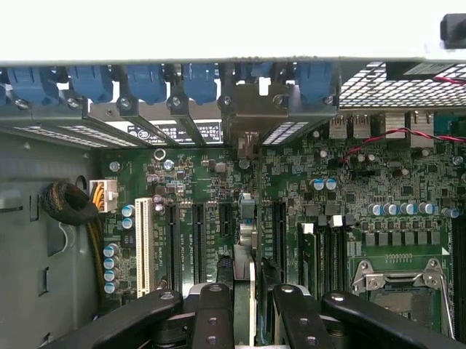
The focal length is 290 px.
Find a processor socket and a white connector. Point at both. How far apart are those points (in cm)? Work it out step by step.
Processor socket: pixel (397, 280), depth ≈ 22.2 cm
White connector: pixel (143, 247), depth ≈ 20.8 cm
Gap in the image plane ≈ 19.6 cm
Depth gap = 22.2 - 20.8 = 1.4 cm
Total distance = √(gap in the image plane² + depth gap²) = √(19.6² + 1.4²) = 19.6 cm
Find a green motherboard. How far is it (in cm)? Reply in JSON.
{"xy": [364, 181], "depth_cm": 22.4}
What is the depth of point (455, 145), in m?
0.226
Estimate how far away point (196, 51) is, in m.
0.072
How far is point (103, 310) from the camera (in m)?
0.210
